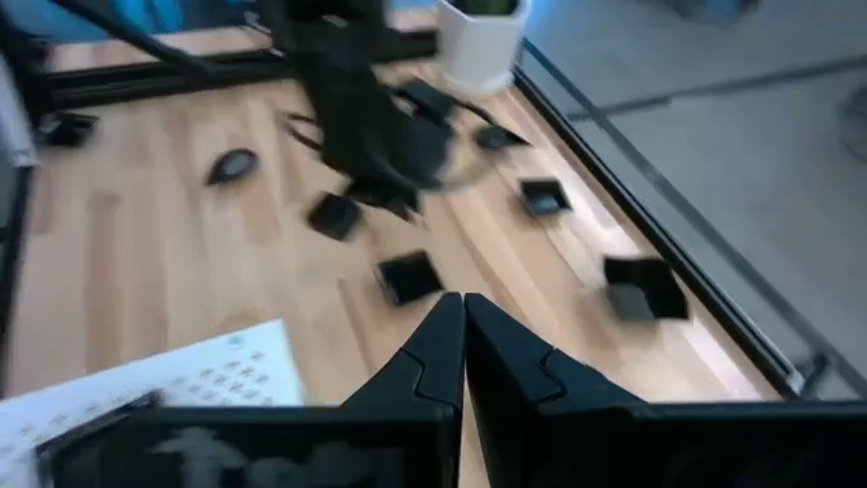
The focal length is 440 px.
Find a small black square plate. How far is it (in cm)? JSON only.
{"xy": [408, 273], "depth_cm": 51.4}
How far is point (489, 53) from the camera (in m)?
0.69
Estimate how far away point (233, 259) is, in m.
0.51
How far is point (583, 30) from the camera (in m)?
2.91
